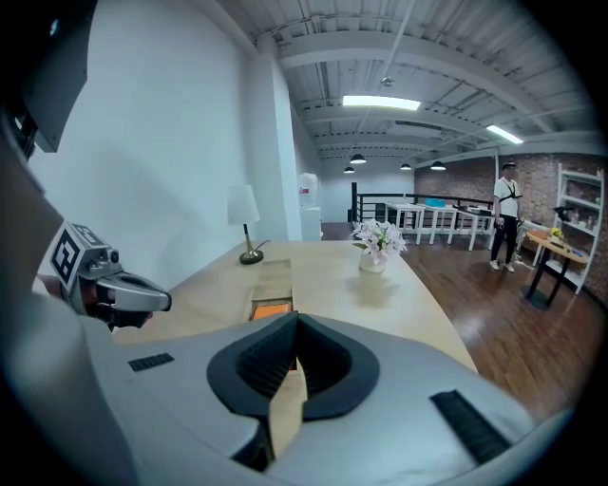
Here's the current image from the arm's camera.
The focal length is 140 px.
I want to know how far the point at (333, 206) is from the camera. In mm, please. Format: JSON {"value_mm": 5221}
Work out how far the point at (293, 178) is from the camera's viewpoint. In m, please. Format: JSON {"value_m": 1.425}
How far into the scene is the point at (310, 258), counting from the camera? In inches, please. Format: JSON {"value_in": 27.5}
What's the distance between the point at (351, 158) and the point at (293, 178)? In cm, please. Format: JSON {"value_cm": 319.6}
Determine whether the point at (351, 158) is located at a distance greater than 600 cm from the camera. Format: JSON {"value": false}
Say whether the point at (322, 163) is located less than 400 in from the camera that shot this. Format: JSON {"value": true}
